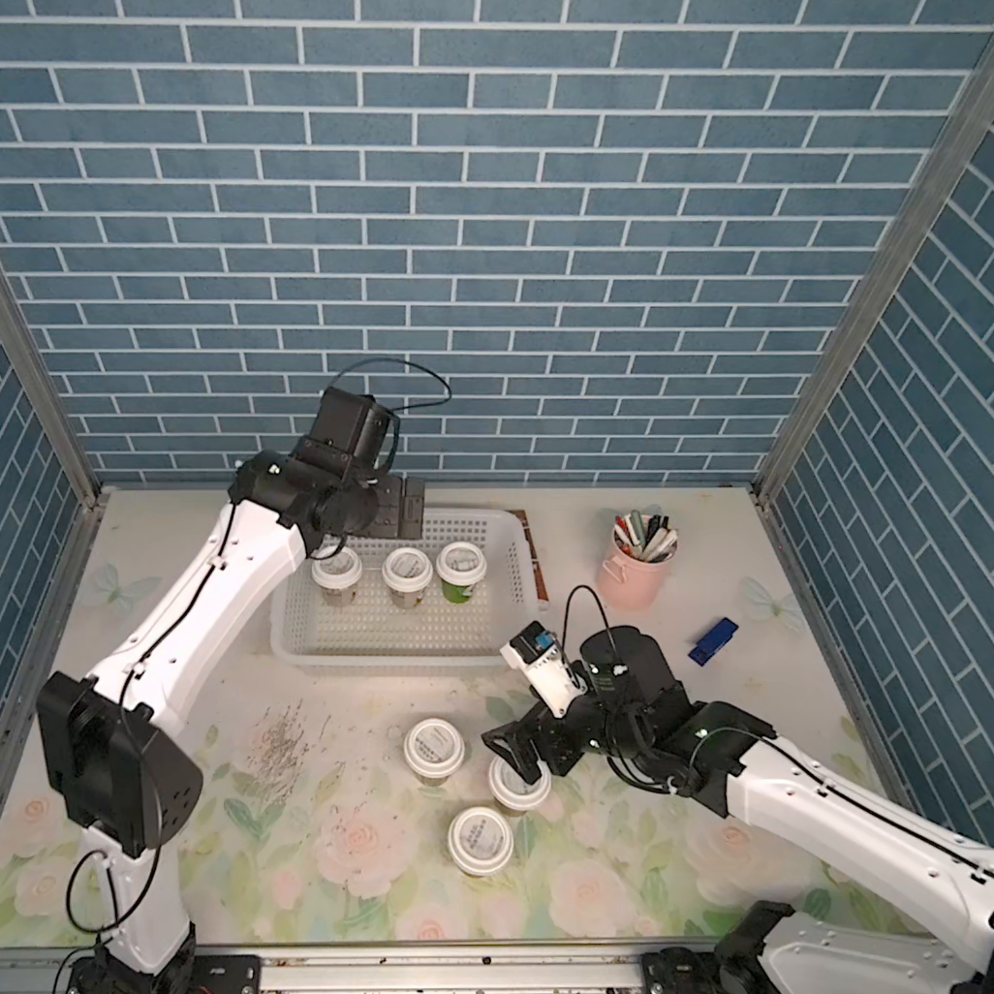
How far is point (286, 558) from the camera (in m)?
0.55
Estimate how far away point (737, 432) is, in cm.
119.1
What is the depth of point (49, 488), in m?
1.16
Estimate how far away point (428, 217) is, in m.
0.91
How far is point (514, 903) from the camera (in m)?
0.82
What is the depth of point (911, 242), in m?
0.92
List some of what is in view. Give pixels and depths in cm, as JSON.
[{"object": "yogurt cup bottom", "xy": [481, 839], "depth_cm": 79.3}, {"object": "yogurt cup", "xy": [432, 750], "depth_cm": 86.3}, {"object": "blue clip", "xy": [724, 629], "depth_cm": 103.5}, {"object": "red chopsticks packet", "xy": [541, 580], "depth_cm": 109.7}, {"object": "pens in holder", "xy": [648, 537], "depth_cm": 103.9}, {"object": "pink pen holder cup", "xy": [631, 578], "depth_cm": 101.4}]
